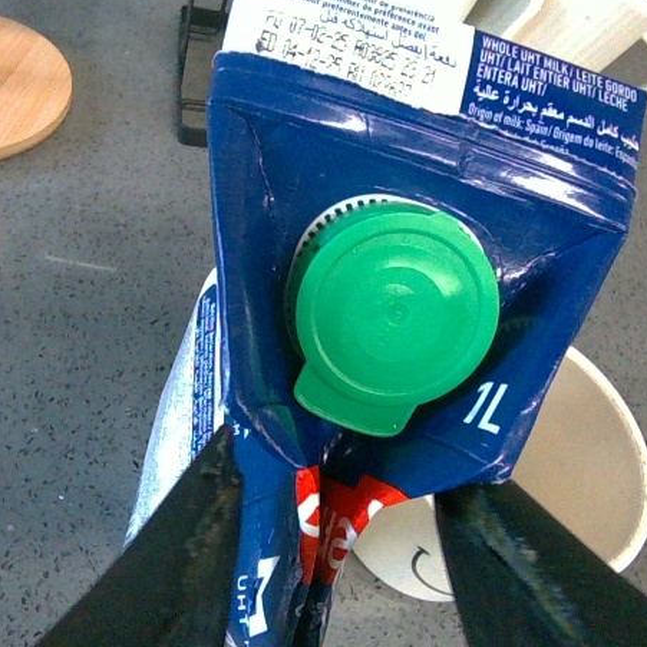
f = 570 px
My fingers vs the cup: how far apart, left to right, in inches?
4.3 inches to the right

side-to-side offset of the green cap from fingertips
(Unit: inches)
0.3 inches to the right

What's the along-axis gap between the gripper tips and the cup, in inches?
approximately 3.2 inches

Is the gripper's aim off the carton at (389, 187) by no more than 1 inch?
no

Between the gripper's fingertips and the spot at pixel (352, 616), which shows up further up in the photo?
the gripper's fingertips

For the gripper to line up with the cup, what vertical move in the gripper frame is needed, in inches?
3.5 inches down

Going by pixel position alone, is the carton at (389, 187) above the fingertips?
yes

